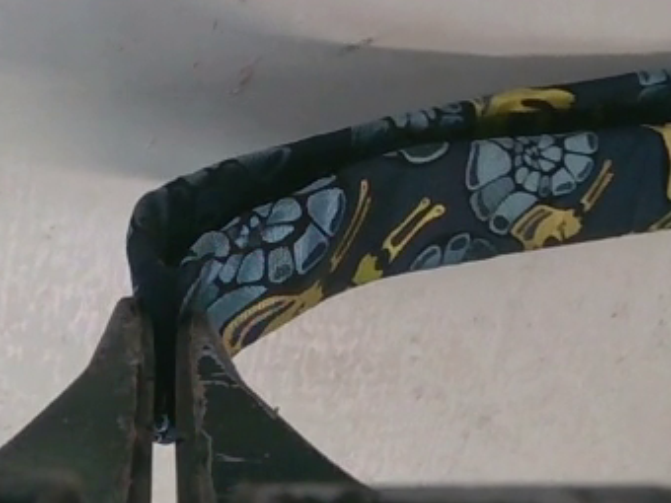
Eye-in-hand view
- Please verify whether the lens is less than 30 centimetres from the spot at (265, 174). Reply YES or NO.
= YES
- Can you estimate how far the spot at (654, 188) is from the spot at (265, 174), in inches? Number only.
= 5.1
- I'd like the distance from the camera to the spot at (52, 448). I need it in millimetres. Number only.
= 81
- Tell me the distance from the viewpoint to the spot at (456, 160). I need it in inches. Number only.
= 8.7
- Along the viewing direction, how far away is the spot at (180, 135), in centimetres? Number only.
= 20.0
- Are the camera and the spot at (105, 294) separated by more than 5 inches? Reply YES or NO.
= YES
